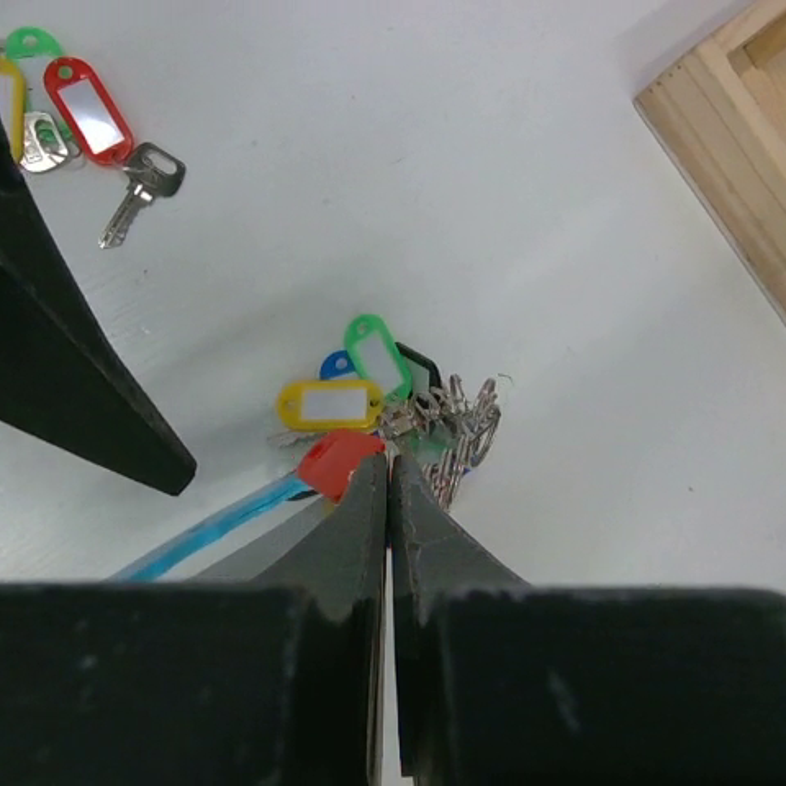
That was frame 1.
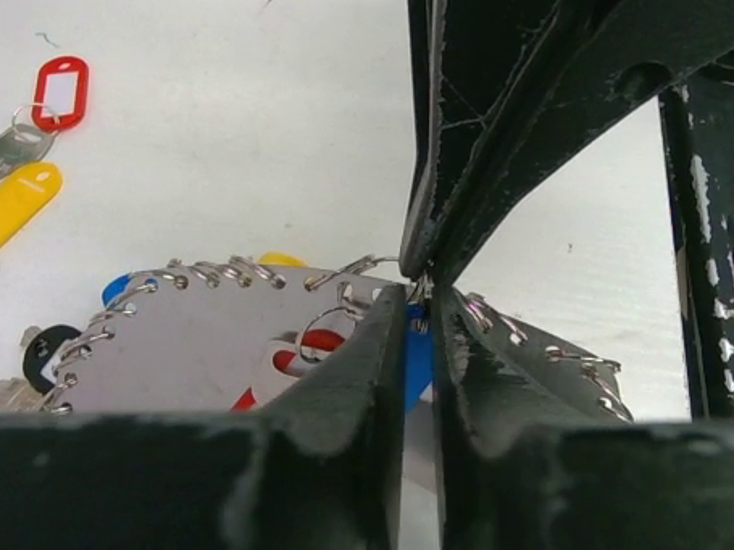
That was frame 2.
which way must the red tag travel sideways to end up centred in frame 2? right
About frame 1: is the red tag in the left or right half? left
